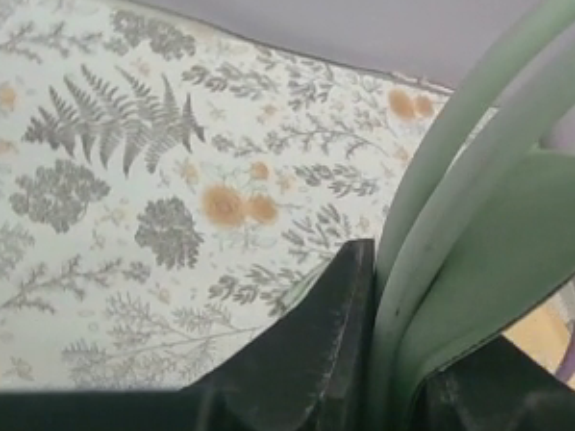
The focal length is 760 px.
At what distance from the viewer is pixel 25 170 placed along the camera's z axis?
1.932 ft

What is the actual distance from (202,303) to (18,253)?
0.478ft

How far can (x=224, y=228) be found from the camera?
0.67 metres

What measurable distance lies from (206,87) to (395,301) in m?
0.63

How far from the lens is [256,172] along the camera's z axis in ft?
2.33

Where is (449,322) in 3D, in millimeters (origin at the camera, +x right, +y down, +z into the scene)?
(21, 14, 98)

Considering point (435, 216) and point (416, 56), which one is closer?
point (435, 216)

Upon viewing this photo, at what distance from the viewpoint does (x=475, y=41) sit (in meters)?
0.85

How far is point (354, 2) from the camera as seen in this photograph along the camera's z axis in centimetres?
75.7

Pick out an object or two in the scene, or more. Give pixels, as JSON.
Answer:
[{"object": "green band", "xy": [568, 212]}]

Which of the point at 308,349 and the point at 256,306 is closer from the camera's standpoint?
the point at 308,349

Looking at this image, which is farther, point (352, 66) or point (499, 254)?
point (352, 66)

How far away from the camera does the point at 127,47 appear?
679 millimetres

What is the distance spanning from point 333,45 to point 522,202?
2.463ft

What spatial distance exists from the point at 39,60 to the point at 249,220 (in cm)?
21.6

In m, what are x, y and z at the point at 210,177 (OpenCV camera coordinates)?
(-0.066, -0.034, 0.680)

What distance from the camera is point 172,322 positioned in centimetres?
61.2

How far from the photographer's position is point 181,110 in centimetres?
68.8
